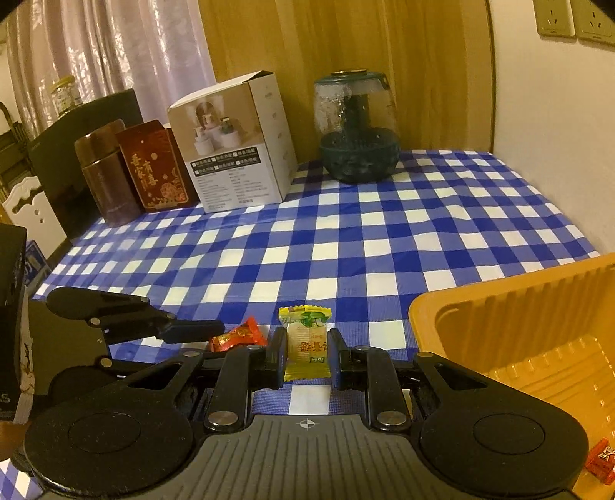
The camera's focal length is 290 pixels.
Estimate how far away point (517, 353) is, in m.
0.16
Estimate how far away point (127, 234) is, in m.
0.44
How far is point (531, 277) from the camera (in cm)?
14.0
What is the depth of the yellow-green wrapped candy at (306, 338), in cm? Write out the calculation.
True size ≈ 3.8 cm
Edges: (303, 305), (310, 378)
Size in pixels = √((310 - 303)² + (378 - 305)²) = 73 px
Depth = focal length × true size / size in pixels = 290 × 3.8 / 73 = 15.1 cm
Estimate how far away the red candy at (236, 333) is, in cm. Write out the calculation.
True size ≈ 3.9 cm
Edges: (213, 337), (261, 330)
Size in pixels = √((261 - 213)² + (337 - 330)²) = 49 px
Depth = focal length × true size / size in pixels = 290 × 3.9 / 49 = 23.1 cm
